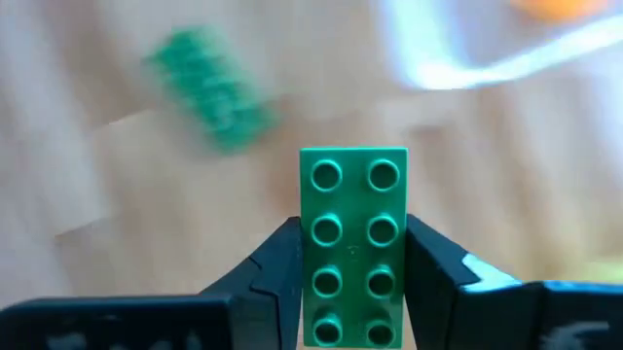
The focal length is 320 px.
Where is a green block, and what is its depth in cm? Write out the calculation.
Pixel: (201, 76)
Opposite edges: (170, 35), (251, 141)
Size in pixels = √((251 − 170)² + (141 − 35)²) = 133 px
Physical size ≈ 7.4 cm
Distance from the camera = focal length × physical size ÷ size in pixels = 320 × 7.4 ÷ 133 = 17.8 cm
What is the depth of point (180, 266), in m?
0.187
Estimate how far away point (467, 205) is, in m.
0.191
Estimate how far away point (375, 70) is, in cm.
18.2
